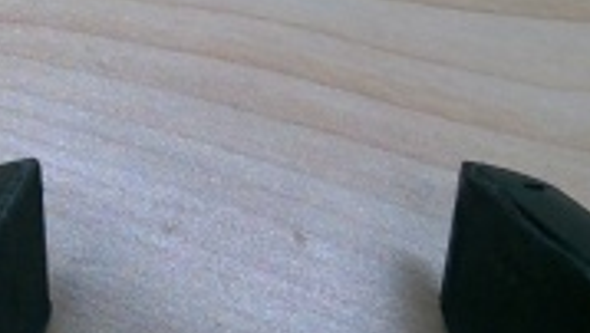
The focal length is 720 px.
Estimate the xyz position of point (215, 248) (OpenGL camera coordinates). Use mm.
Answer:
(-12, -13, -110)

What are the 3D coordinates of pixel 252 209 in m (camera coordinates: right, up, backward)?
(-0.007, -0.007, -0.114)

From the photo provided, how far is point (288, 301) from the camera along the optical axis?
10.7 cm

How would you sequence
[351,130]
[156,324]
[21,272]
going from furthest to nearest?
1. [351,130]
2. [156,324]
3. [21,272]

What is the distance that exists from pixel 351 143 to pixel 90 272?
0.05m

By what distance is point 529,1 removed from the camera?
0.14m

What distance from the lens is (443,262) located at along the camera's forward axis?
0.374 ft

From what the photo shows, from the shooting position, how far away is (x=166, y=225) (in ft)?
0.36

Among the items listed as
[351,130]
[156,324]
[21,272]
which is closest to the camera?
[21,272]

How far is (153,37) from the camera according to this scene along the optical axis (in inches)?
5.10

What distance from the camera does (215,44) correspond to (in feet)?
0.43

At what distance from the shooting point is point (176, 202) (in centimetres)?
11.3

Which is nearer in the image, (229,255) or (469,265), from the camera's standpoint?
(469,265)

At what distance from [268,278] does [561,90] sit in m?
0.06

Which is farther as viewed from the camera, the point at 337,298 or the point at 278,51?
the point at 278,51

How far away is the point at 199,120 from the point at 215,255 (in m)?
0.03

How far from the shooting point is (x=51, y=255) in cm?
10.6

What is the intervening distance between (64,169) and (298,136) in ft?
0.13

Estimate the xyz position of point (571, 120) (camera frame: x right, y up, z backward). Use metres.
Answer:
(0.047, 0.008, -0.131)

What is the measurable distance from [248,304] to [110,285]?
0.02 m

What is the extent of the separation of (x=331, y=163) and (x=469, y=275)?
37 mm

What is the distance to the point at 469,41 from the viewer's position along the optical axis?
0.14 metres

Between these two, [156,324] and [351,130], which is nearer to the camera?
[156,324]
